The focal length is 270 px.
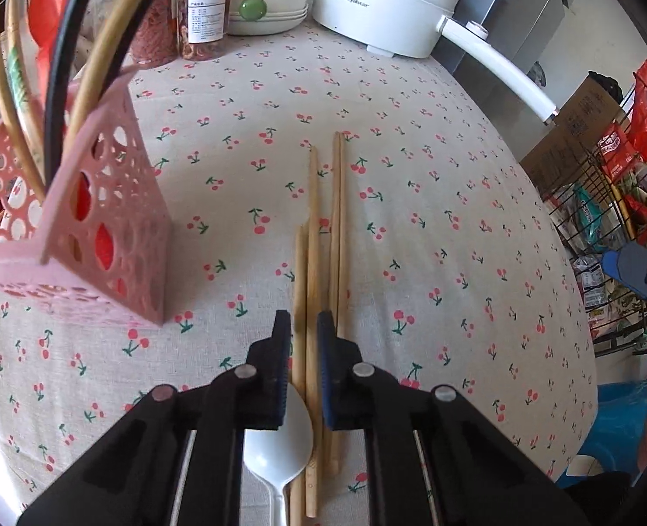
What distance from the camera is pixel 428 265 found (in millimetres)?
174

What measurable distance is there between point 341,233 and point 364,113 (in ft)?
0.476

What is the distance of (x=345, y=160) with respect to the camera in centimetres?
18.8

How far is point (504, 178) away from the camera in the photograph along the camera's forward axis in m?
0.254

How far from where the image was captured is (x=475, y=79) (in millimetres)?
490

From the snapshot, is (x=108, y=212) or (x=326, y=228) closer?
(x=108, y=212)

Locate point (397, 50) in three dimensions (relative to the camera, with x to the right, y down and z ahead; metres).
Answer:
(0.116, -0.308, 0.294)

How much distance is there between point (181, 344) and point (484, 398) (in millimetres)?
192

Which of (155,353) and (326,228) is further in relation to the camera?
(326,228)

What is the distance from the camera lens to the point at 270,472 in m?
0.094

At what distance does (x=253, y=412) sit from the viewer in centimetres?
6.7

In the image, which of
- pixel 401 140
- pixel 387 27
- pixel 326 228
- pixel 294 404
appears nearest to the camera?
pixel 294 404

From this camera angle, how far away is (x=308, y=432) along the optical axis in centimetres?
10.6

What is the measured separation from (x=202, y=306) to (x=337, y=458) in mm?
107

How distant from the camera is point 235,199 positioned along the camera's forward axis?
15.8 centimetres

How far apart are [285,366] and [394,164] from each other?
7.19 inches

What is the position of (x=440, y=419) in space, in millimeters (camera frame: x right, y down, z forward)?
(33, 43, 60)
